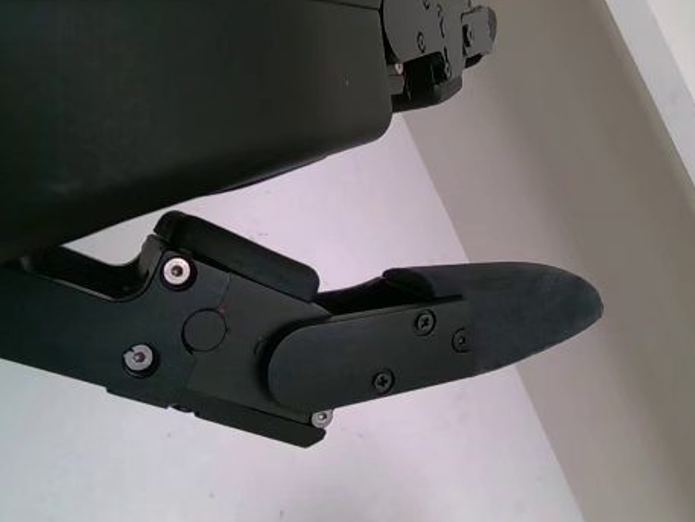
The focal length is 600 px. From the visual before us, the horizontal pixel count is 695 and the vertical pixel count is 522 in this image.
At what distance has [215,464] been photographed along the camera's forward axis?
19.9 cm

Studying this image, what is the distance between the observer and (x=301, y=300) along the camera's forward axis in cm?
8.5

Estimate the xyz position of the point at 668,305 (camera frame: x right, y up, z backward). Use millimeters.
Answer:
(225, -31, -420)

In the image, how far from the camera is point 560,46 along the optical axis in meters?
0.413

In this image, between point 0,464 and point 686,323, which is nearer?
point 0,464

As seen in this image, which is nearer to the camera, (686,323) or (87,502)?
(87,502)

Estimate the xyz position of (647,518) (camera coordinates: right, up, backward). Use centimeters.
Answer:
(23.1, -19.8, -45.8)

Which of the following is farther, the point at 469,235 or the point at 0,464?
the point at 469,235

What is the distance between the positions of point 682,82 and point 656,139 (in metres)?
0.041

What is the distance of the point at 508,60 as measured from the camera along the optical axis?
1.399 ft

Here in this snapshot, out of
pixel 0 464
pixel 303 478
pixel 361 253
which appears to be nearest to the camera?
pixel 0 464

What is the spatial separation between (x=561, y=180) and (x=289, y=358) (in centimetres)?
39.1

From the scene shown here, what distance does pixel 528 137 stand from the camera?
43.2cm

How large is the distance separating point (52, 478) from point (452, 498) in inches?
8.25

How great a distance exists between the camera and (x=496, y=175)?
0.441 metres

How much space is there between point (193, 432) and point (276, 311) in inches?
5.19

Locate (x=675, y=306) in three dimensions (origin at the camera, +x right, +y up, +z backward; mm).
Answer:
(230, -32, -418)

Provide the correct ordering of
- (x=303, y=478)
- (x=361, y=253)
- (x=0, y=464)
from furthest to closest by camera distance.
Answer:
1. (x=361, y=253)
2. (x=303, y=478)
3. (x=0, y=464)

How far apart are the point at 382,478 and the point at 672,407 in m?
0.278

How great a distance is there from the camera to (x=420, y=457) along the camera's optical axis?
29.5cm

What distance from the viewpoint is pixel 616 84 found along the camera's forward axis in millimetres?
404

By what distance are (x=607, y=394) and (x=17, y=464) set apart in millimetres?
406

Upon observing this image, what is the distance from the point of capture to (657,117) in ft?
1.298
